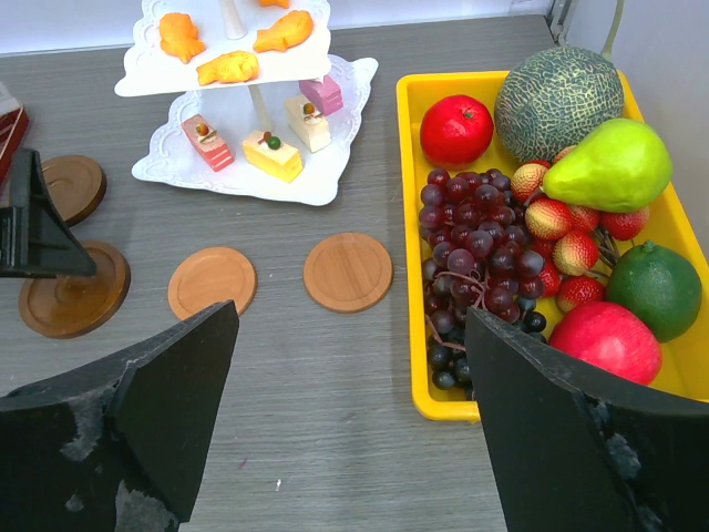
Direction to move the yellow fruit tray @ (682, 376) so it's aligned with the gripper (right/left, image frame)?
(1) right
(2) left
2
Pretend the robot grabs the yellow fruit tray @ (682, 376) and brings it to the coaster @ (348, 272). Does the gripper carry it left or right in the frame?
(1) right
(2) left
2
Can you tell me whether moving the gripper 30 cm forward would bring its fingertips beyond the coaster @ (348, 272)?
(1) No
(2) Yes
2
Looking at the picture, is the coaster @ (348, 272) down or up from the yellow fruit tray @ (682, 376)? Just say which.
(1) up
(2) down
1
